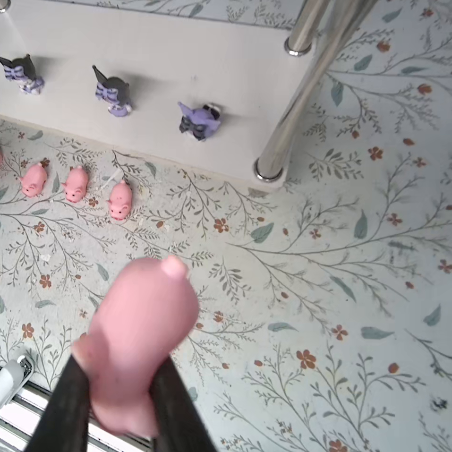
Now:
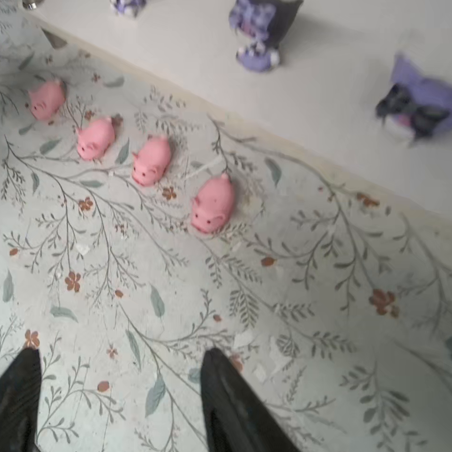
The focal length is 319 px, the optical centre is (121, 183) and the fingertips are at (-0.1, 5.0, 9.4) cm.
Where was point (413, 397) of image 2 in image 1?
[242, 268]
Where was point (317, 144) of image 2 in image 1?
[162, 152]
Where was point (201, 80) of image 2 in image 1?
[91, 128]
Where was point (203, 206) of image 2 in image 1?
[114, 203]
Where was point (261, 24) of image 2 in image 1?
[112, 98]
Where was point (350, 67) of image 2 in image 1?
[169, 103]
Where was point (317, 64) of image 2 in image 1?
[152, 105]
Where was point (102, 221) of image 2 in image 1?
[54, 234]
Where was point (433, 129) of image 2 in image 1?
[203, 135]
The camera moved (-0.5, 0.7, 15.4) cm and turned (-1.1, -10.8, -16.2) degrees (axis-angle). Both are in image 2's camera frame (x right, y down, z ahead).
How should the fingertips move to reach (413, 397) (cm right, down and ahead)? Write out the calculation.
Match in image 1: (242, 268)
Lens distortion: small
With the camera's turn undone = (242, 268) rotated by (1.1, 10.8, 16.2) degrees = (284, 310)
Parallax in x = 284 - 413 = -129 px
Pixels from centre = 284 - 121 = 163 px
Depth = (focal length * move right - pixels from centre * move ahead) / parallax = (319 * (-0.5) - 163 * 15.4) / (-129) = (-159.5 - 2510.2) / (-129) = -2669.7 / (-129) = 20.7 cm
Right of the camera: about 19.1 cm
Down from the camera: about 13.1 cm
Offset = (right, down, depth) - fingertips = (19.1, 13.1, 20.7) - (-0.1, 5.0, 9.4) = (19.2, 8.1, 11.3) cm
Would closing now pinch that exact spot? no
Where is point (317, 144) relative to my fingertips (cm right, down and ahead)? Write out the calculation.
Match in image 1: (162, 152)
Lens distortion: small
With the camera's turn undone = (162, 152) rotated by (1.1, 10.8, 16.2) degrees = (233, 166)
Parallax in x = 233 - 317 = -84 px
Pixels from centre = 233 - 121 = 112 px
Depth = (focal length * move right - pixels from centre * move ahead) / parallax = (319 * (-0.5) - 112 * 15.4) / (-84) = (-159.5 - 1724.8) / (-84) = -1884.3 / (-84) = 22.4 cm
Right of the camera = (x - centre x) * depth / focal length = (317 - 121) * 22.4 / 319 = 13.8 cm
Down from the camera = (y - centre y) * depth / focal length = (144 - 183) * 22.4 / 319 = -2.7 cm
Offset = (right, down, depth) - fingertips = (13.8, -2.7, 22.4) - (-0.1, 5.0, 9.4) = (13.9, -7.7, 13.0) cm
Would closing now pinch that exact spot? no
